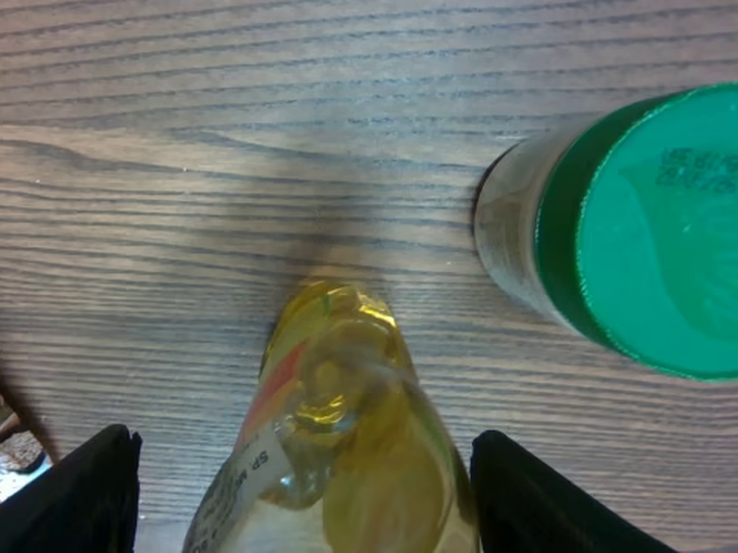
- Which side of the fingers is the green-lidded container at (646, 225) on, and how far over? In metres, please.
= right 0.072
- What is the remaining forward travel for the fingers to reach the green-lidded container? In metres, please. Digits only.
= 0.032
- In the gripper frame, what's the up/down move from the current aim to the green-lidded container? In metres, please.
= up 0.036
